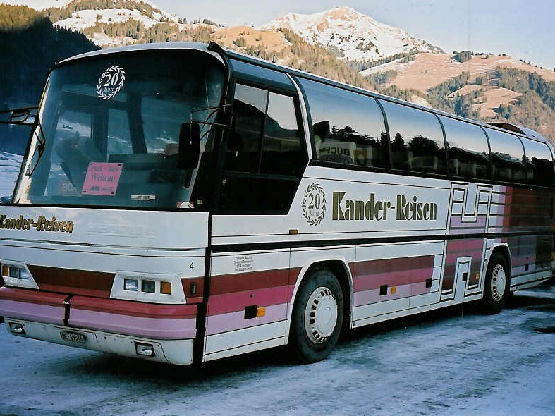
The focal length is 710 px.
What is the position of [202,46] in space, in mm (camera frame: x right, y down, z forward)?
(-670, -1444, 6350)

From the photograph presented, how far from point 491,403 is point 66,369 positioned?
13.1ft

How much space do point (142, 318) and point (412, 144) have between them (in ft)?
16.1

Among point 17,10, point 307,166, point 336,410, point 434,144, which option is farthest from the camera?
point 17,10

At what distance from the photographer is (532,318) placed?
11.0 m

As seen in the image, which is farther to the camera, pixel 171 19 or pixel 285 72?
pixel 171 19

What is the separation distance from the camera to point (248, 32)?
1381 cm

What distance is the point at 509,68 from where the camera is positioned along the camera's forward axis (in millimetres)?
25268

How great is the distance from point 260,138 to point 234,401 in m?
2.42

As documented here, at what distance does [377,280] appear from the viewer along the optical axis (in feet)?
28.2

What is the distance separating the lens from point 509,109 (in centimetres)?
3237

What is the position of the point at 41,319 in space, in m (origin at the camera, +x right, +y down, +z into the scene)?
(-2.10, 0.99, 6.30)

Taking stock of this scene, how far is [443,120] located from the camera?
10.4 metres

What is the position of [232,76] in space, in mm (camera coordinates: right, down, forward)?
(-404, -1177, 6341)

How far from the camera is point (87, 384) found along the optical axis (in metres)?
6.37

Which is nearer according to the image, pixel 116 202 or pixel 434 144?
pixel 116 202

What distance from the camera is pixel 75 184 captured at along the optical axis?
630 centimetres

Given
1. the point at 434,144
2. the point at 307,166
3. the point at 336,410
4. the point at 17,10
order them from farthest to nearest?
the point at 17,10 > the point at 434,144 > the point at 307,166 > the point at 336,410

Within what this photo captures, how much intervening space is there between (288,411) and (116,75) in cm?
335

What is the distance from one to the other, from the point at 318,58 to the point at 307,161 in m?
8.14

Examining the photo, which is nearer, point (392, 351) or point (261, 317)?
point (261, 317)

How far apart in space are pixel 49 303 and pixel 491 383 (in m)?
4.15

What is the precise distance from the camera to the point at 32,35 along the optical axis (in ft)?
55.4
